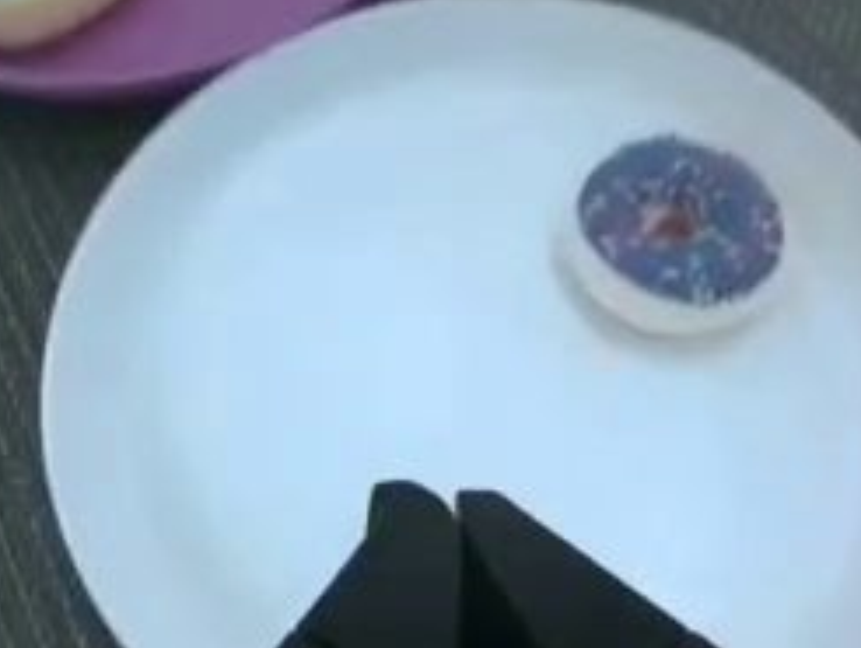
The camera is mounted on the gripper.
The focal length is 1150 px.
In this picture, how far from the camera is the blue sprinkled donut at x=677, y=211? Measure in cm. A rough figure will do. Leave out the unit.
26
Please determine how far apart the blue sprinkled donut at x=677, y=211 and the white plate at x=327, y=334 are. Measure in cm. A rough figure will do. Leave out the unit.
9
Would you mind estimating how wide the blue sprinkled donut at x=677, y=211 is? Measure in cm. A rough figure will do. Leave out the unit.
5
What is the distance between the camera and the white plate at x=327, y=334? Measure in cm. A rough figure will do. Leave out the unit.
27
